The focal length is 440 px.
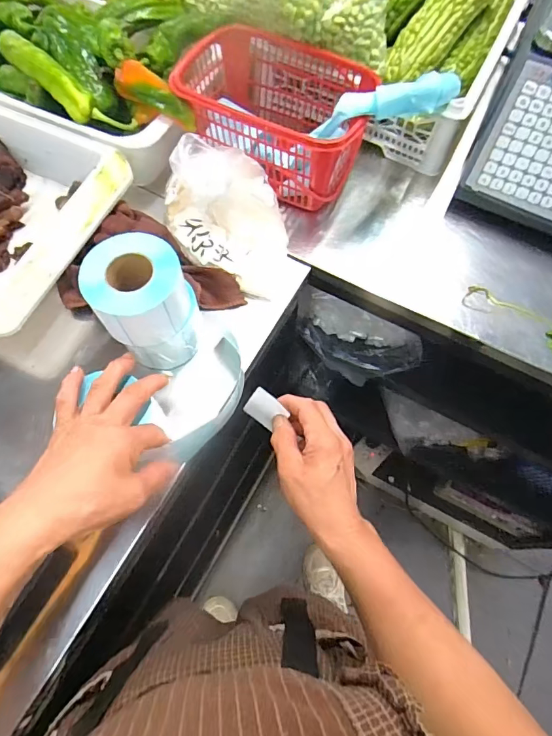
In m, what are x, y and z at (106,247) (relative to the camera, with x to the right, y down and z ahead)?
(-0.147, -0.104, 0.379)

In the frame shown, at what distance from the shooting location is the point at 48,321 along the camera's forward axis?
0.484 metres

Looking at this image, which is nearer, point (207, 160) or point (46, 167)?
point (207, 160)

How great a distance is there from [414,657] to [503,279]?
1.409 feet

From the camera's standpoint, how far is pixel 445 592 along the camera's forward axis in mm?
1267

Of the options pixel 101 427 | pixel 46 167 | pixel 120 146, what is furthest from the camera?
pixel 46 167

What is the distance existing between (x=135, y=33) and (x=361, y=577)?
27.24 inches

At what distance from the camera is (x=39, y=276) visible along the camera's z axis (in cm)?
44.3

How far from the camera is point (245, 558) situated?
128.2cm

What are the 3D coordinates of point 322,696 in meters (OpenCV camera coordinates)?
(0.026, 0.182, 0.243)

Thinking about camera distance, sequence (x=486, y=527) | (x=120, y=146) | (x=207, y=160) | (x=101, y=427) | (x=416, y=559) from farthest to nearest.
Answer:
(x=416, y=559), (x=486, y=527), (x=120, y=146), (x=207, y=160), (x=101, y=427)

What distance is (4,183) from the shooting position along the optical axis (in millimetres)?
547

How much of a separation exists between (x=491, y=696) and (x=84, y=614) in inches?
12.56

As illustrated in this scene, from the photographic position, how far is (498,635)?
1.245 metres

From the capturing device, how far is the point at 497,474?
3.392 ft

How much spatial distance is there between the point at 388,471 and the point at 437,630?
36.66 inches

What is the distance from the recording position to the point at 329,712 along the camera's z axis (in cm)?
22.4

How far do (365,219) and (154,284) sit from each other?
0.327 m

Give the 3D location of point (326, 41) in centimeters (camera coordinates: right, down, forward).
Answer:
(5.8, -38.0, 51.1)

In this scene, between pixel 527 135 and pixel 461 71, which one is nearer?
pixel 527 135

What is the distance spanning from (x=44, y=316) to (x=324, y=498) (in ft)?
1.168

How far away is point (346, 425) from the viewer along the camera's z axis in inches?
48.44

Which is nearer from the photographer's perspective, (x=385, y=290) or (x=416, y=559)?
(x=385, y=290)
